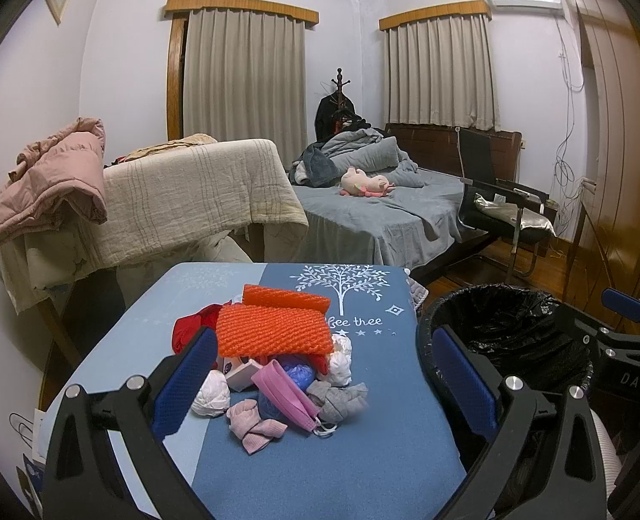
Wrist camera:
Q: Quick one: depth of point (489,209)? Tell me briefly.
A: 1.23 m or so.
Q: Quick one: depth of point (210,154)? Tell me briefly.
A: 0.67 m or so.
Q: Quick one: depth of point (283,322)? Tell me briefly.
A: 0.33 m or so.
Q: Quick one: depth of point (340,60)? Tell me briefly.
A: 2.77 m or so.
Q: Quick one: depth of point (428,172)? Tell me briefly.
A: 2.47 m or so.
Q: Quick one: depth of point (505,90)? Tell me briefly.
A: 1.70 m or so.
